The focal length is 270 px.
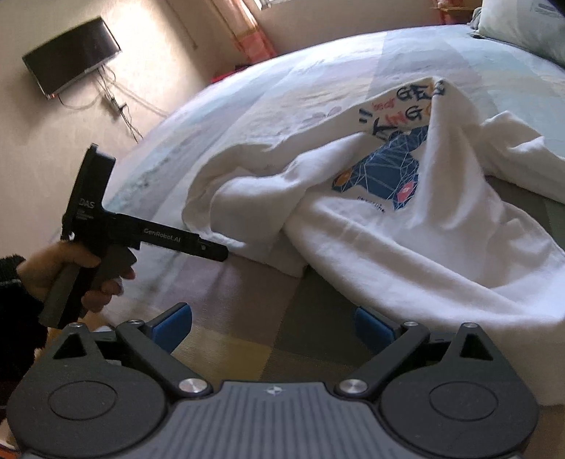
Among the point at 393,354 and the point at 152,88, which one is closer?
the point at 393,354

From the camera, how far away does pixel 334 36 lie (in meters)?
1.98

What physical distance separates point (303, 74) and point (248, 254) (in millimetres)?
728

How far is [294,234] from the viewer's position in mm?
208

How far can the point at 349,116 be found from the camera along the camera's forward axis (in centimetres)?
31.5

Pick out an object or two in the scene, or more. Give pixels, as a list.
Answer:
- sweatshirt (411,242)

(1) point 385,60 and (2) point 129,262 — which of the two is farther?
(1) point 385,60

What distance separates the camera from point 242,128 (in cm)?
59.8

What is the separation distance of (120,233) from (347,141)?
0.24m

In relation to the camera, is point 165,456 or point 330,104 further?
point 330,104

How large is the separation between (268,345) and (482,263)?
0.589 ft

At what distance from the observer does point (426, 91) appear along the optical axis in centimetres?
24.5

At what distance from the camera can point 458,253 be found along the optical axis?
0.548 feet

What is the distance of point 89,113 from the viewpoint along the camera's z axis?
1376mm

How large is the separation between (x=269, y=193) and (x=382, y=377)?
0.18 meters

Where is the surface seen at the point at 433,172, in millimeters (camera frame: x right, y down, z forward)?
(126, -49, 198)

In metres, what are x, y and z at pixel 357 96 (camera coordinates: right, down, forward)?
(0.150, -0.266, 0.478)

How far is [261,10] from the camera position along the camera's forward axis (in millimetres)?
1952
